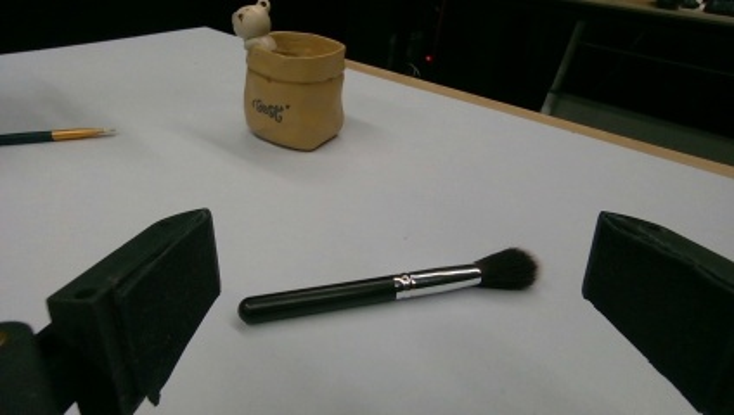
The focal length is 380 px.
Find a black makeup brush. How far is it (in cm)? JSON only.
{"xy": [502, 272], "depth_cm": 19.3}
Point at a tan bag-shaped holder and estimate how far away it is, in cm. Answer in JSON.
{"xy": [295, 111], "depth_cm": 29.0}
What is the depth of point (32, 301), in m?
0.176
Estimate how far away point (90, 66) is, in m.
0.438
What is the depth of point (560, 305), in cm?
19.6
